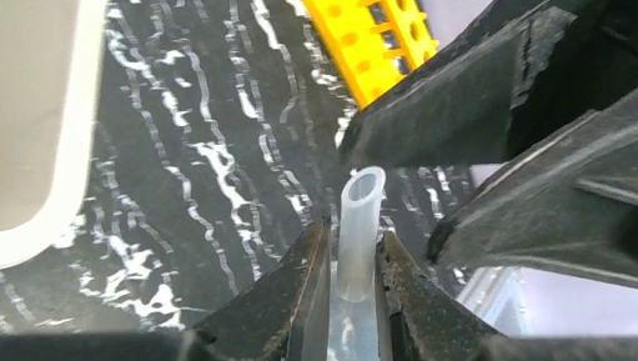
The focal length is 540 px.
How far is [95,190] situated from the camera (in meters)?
0.367

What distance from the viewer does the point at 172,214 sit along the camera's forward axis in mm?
408

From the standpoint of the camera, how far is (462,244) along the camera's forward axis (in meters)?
0.107

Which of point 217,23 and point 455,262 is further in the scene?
point 217,23

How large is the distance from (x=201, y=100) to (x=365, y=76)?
201 mm

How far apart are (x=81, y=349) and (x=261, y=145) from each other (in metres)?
0.445

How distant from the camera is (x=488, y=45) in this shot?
13.4 cm

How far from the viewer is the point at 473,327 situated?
0.255 ft

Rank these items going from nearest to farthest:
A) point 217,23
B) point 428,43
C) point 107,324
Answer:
point 107,324 → point 217,23 → point 428,43

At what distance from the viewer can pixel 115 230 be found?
0.375 m

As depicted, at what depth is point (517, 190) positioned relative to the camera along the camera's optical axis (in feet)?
0.350

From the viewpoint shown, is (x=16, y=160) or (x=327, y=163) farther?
(x=327, y=163)

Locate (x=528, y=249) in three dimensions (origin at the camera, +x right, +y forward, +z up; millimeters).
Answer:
(48, 119, -16)

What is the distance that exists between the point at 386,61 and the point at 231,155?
0.232 metres

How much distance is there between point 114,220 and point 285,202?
0.159m

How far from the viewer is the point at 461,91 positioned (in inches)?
5.53

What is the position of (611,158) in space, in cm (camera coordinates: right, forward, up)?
(6.5, 11.4, 0.5)
